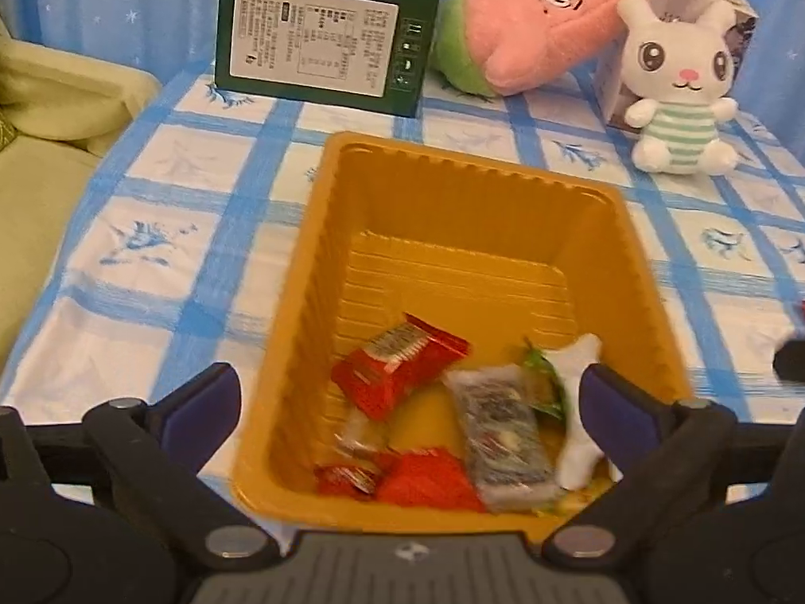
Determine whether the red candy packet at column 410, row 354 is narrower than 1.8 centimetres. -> Nope.
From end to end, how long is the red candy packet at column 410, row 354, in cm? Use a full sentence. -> In real life, the red candy packet at column 410, row 354 is about 6.2 centimetres long.
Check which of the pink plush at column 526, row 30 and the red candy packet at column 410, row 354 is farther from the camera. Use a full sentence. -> Looking at the pink plush at column 526, row 30 and the red candy packet at column 410, row 354, the one further back is the pink plush.
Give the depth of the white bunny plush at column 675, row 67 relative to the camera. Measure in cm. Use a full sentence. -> From where the picture was taken, the white bunny plush at column 675, row 67 is about 52.7 centimetres away.
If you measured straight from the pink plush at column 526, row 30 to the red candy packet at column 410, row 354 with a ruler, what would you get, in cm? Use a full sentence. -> Taking depth into account, the pink plush at column 526, row 30 and the red candy packet at column 410, row 354 are 40.0 centimetres apart.
